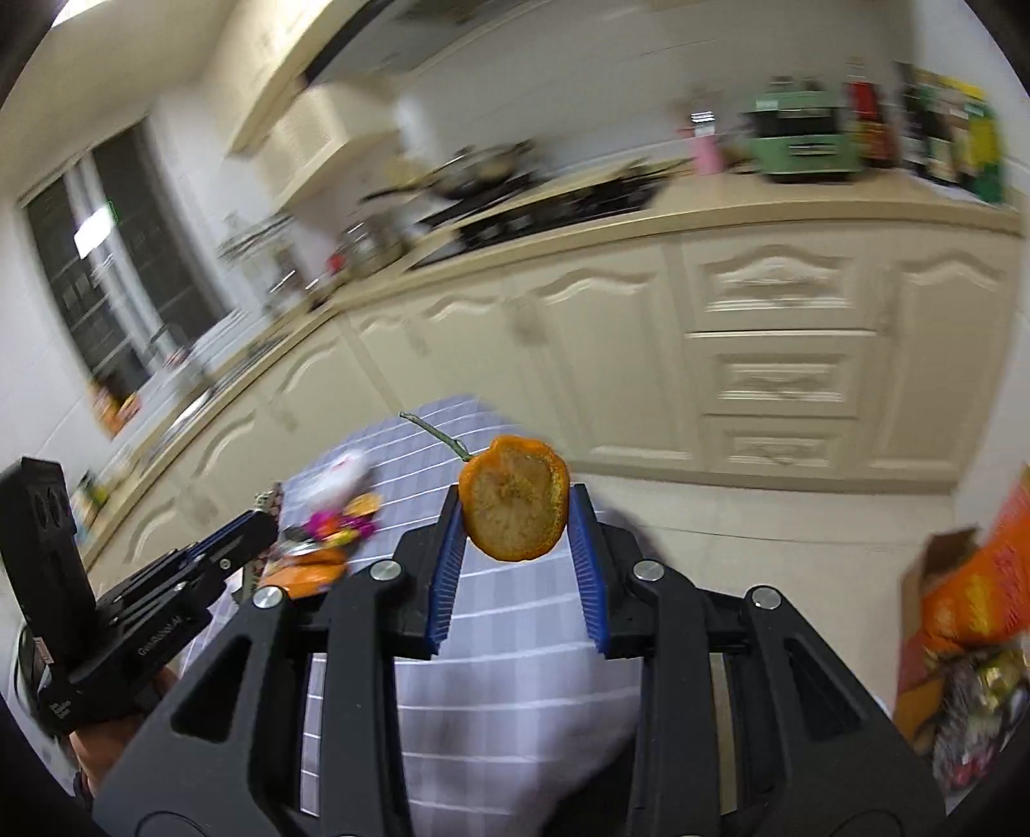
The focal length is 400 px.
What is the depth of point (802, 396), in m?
0.70
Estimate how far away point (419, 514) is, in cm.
38.2
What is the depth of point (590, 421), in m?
1.10
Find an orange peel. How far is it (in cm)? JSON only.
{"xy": [514, 505], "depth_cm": 12.2}
